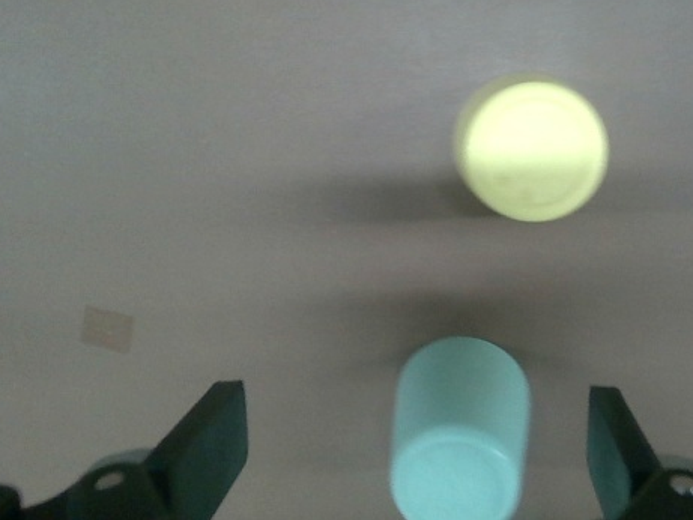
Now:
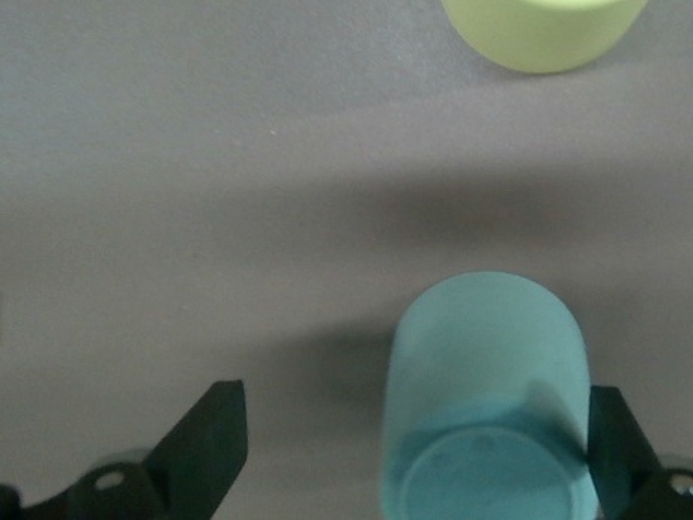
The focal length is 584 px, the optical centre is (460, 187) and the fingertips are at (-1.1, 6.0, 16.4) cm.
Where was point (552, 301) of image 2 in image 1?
[509, 363]
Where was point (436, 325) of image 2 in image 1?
[430, 369]
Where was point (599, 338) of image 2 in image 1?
[539, 390]
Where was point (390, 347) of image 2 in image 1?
[398, 381]
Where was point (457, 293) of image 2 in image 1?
[446, 349]
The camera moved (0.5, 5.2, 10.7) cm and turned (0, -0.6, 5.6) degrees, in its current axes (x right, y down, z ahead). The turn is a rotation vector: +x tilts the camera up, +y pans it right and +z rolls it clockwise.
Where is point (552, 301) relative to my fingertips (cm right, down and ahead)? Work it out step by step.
Same point in image 1: (509, 363)
Lens distortion: small
With the camera's turn undone = (509, 363) rotated by (0, 0.6, -5.6) degrees = (532, 357)
Disparity in y = 357 − 301 = 56 px
Pixels from centre = 357 − 187 = 170 px
Depth = (focal length × move down − pixels from centre × move ahead) / disparity = (584 × 5.2 − 170 × 10.7) / 56 = (3036.8 − 1819) / 56 = 1217.8 / 56 = 21.7 cm
Right of the camera = (x − centre x) × depth / focal length = (552 − 460) × 21.7 / 584 = 3.4 cm
Down from the camera = (y − centre y) × depth / focal length = (301 − 187) × 21.7 / 584 = 4.2 cm
Offset = (right, down, depth) − fingertips = (3.4, 4.2, 21.7) − (-1.1, 6.0, 16.4) = (4.5, -1.8, 5.3) cm
Would the fingertips close on that exact spot? no
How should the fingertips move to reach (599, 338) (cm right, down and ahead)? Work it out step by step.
Same point in image 1: (539, 390)
Lens distortion: small
With the camera's turn undone = (539, 390) rotated by (0, 0.6, -5.6) degrees = (565, 381)
Disparity in y = 381 − 338 = 43 px
Pixels from centre = 381 − 187 = 194 px
Depth = (focal length × move down − pixels from centre × move ahead) / disparity = (584 × 5.2 − 194 × 10.7) / 43 = (3036.8 − 2075.8) / 43 = 961 / 43 = 22.3 cm
Right of the camera = (x − centre x) × depth / focal length = (599 − 460) × 22.3 / 584 = 5.3 cm
Down from the camera = (y − centre y) × depth / focal length = (338 − 187) × 22.3 / 584 = 5.8 cm
Offset = (right, down, depth) − fingertips = (5.3, 5.8, 22.3) − (-1.1, 6.0, 16.4) = (6.4, -0.2, 5.9) cm
Would the fingertips close on that exact spot? no
